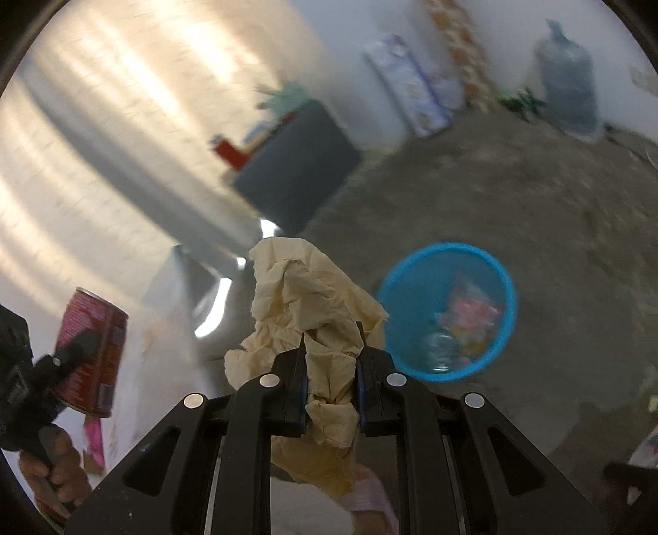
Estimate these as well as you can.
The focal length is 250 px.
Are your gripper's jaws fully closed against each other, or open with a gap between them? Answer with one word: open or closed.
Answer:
Open
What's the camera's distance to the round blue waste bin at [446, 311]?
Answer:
490mm
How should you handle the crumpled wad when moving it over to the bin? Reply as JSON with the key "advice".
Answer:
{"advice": "Keep a gentle but steady grip on it, carry it until it is over the bin's opening, then open your jaws to let it drop in."}
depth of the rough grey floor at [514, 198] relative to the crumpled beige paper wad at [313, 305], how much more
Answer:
516mm
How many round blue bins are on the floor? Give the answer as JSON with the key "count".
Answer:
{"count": 1}
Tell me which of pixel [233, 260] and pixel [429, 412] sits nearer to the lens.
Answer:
pixel [429, 412]
